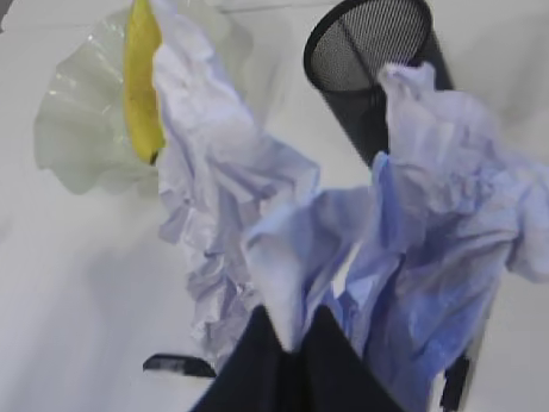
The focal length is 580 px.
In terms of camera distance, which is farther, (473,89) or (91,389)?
(91,389)

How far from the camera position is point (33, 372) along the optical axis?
1.674 feet

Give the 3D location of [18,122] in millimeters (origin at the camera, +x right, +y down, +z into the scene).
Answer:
(-311, -102, 725)

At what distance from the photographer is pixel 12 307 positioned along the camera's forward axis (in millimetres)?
564

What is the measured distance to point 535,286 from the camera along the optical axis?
34.2 cm

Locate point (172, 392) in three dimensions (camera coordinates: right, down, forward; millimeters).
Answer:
(-74, 135, 430)

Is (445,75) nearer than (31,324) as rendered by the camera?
Yes

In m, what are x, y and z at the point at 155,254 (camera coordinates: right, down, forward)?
(-0.102, 0.041, 0.506)

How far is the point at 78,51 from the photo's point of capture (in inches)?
24.75

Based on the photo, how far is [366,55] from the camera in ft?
1.37

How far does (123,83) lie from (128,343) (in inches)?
11.49

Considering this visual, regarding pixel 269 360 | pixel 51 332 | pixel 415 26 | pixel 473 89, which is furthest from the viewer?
pixel 51 332

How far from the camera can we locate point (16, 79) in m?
0.78

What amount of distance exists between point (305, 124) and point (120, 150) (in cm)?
21.2

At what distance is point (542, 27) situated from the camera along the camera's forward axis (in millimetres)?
420

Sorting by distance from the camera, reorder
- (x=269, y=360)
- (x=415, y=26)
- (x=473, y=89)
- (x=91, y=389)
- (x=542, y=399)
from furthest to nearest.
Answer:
(x=91, y=389), (x=473, y=89), (x=415, y=26), (x=542, y=399), (x=269, y=360)

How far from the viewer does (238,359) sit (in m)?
0.09

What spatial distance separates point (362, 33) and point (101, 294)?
30.8 centimetres

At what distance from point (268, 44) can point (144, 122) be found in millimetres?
142

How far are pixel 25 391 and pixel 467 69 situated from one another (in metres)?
0.44

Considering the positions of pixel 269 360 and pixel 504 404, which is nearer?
pixel 269 360

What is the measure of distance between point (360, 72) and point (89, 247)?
0.30 meters

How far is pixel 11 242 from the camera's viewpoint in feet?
2.02
